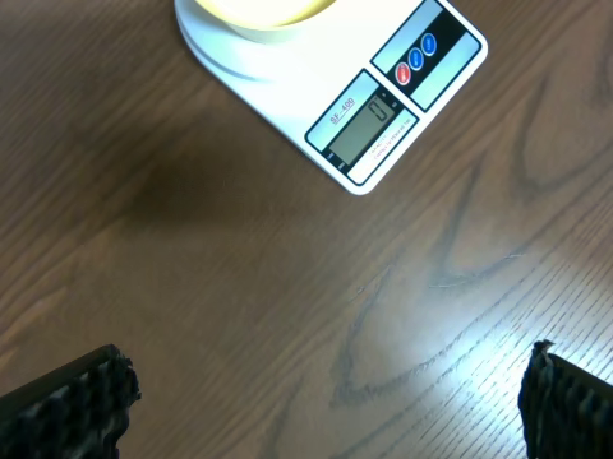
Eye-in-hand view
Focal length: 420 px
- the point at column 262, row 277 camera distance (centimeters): 31.7
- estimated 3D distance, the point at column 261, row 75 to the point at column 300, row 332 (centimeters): 18.8
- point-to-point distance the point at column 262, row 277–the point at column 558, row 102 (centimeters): 26.3
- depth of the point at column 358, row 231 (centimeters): 31.3
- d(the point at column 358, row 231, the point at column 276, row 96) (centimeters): 11.5
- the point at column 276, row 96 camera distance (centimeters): 29.8
